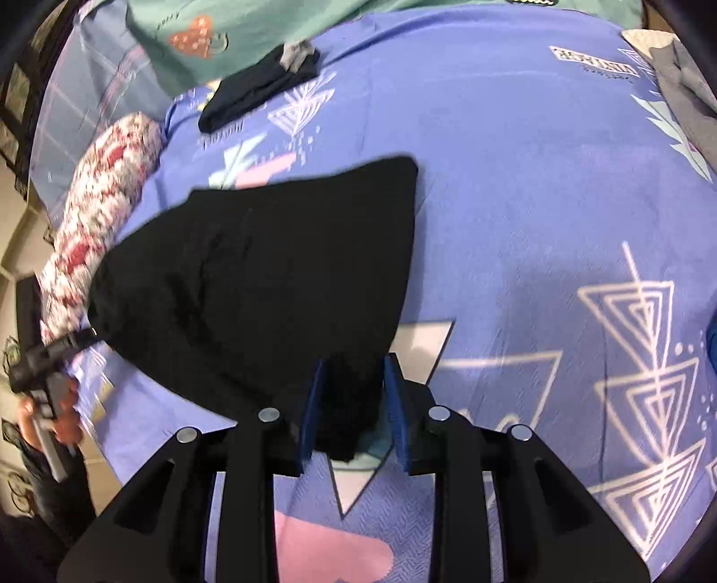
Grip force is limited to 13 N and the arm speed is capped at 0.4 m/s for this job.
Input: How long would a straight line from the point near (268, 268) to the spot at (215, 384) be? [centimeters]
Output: 8.9 centimetres
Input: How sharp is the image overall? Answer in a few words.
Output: Slightly soft and blurry
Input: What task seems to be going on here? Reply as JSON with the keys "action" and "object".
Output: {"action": "folding", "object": "black garment"}
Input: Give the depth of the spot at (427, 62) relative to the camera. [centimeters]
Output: 25.5 centimetres
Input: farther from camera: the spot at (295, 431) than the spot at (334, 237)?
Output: no
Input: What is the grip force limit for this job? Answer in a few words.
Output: 13 N
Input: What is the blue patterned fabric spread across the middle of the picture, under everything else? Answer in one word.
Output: Bedsheet
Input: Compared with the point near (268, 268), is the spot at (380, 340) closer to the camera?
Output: yes
